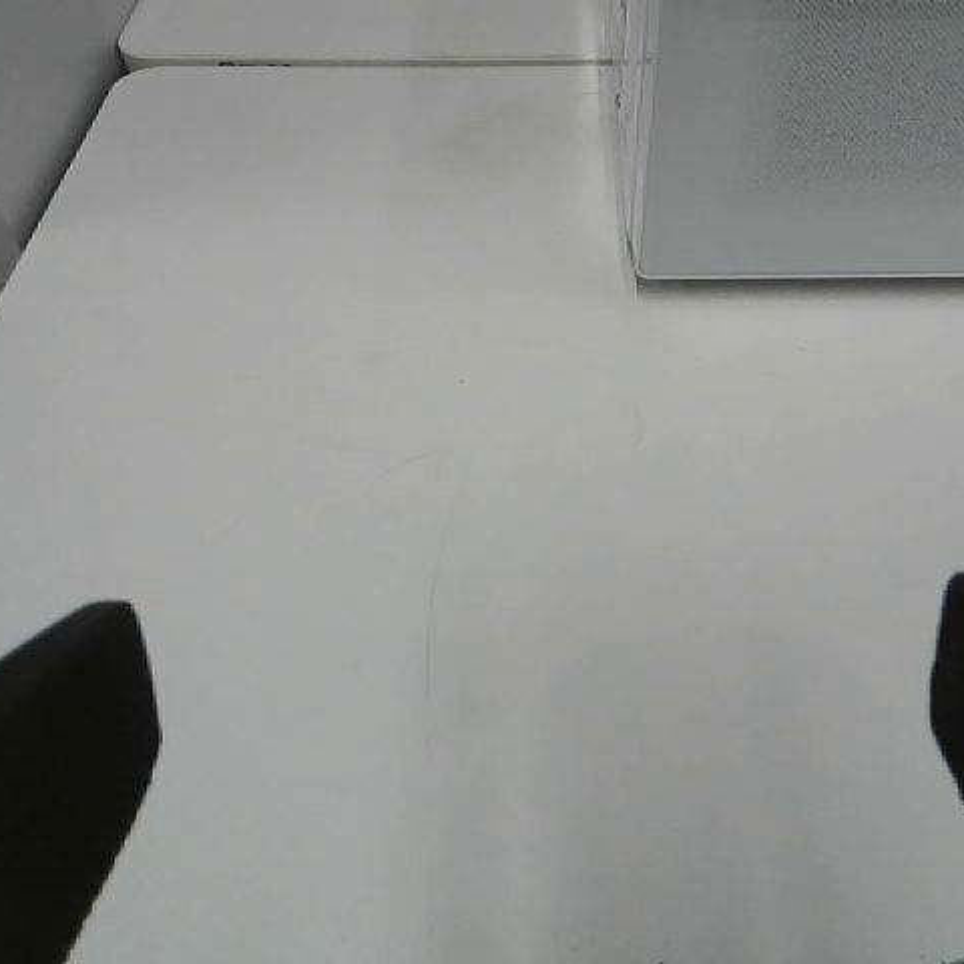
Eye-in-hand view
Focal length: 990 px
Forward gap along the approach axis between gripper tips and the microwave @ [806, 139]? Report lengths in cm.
Approx. 36.5 cm.
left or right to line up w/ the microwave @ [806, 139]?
Should be right.
